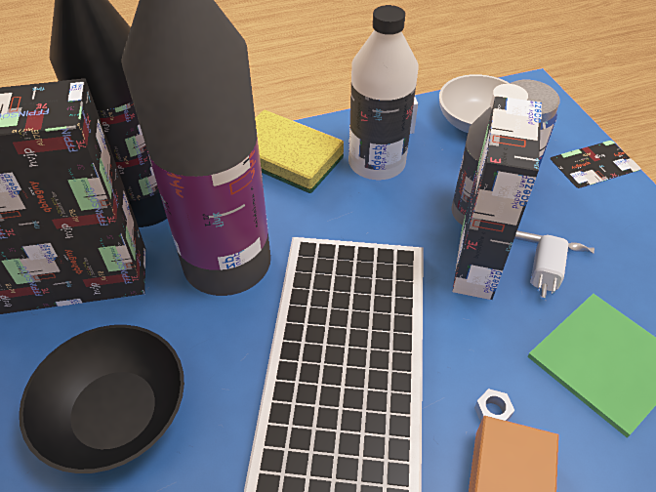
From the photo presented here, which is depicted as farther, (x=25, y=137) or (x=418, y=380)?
(x=418, y=380)

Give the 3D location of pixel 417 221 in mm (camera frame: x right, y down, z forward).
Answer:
(94, -26, 639)

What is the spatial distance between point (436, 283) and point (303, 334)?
143 mm

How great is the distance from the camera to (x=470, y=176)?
1.926ft

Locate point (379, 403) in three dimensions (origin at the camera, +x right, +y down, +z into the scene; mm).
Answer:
(41, 126, 488)

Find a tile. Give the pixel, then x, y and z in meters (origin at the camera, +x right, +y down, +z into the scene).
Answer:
(610,363), at (0.242, 0.101, 0.524)

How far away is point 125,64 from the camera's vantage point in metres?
0.413

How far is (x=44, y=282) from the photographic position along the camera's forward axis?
540 mm

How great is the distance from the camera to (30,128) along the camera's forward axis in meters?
0.422

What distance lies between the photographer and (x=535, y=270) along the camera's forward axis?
1.864 ft

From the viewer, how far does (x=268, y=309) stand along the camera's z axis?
0.567 meters

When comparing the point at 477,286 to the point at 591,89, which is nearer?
the point at 477,286

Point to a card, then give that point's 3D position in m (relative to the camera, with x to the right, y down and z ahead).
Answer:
(594, 164), at (0.303, -0.092, 0.694)

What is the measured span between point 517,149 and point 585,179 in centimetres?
25.9

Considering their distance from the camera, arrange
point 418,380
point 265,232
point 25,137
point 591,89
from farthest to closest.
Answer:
point 591,89
point 265,232
point 418,380
point 25,137

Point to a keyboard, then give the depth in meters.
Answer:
[344,373], 0.509 meters

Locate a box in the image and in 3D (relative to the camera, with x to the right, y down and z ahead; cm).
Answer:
(11, 197), at (-24.1, -3.7, 46.1)

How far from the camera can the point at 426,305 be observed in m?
0.571

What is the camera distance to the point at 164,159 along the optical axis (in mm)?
453

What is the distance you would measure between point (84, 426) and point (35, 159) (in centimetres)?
21.5

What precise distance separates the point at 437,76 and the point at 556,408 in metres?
2.087
